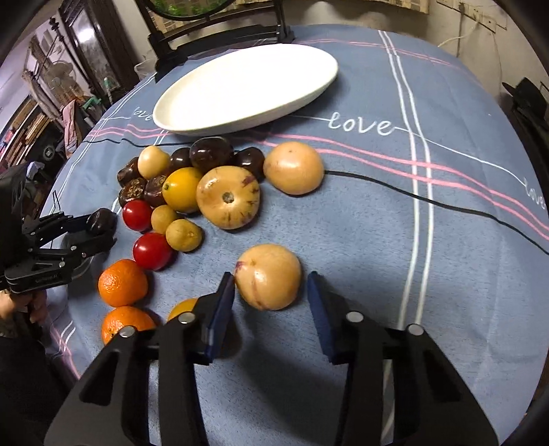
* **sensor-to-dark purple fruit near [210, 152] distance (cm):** 14.6
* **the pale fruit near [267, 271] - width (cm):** 3.7
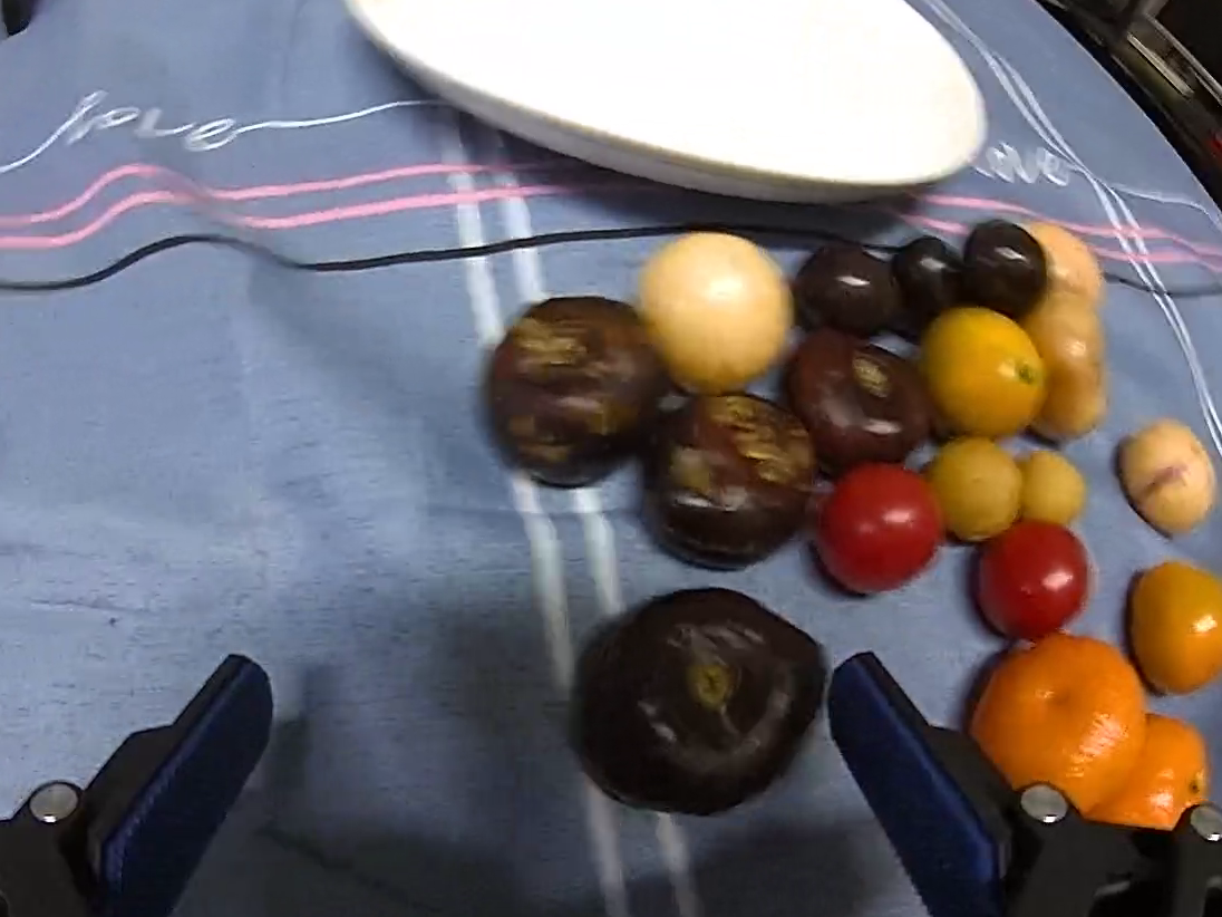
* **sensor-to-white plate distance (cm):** 23.9
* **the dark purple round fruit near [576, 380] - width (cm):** 3.9
